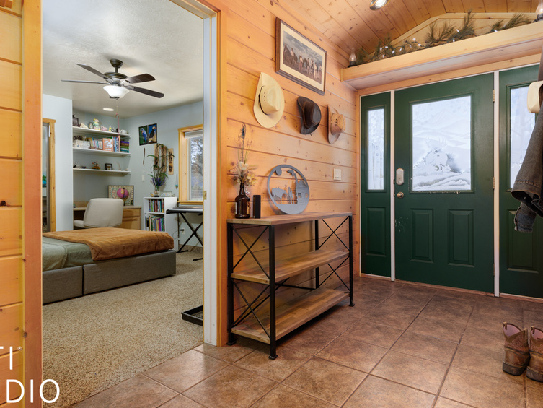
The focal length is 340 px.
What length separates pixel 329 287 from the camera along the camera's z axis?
337 cm

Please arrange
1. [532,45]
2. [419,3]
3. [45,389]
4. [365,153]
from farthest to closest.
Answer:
[365,153], [419,3], [532,45], [45,389]

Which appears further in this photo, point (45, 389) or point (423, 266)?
point (423, 266)

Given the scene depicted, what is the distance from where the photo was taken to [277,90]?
2.48 m

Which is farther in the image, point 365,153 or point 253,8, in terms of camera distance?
point 365,153

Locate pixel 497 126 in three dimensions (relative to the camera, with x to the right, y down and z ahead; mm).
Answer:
(2112, -719, 3076)

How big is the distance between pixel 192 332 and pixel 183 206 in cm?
372

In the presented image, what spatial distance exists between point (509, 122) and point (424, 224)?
3.99 feet

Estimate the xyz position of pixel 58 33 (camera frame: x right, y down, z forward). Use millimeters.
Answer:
(-2128, -1711, 3506)

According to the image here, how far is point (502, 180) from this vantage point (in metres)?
3.07

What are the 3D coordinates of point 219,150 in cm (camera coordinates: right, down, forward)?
(-32, -34, 216)

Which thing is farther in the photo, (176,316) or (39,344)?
(176,316)

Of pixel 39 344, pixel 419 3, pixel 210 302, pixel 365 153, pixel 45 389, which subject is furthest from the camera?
pixel 365 153

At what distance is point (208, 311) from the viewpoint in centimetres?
225

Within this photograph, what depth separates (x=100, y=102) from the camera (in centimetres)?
602

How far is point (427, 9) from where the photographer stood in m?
3.31

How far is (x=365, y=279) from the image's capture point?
12.6ft

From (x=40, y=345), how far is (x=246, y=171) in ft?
4.47

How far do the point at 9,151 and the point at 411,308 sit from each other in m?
2.83

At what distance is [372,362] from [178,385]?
1.05 meters

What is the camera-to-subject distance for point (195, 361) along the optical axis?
79.1 inches

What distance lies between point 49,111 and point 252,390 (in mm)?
5713

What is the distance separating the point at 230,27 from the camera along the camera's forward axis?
7.25 ft
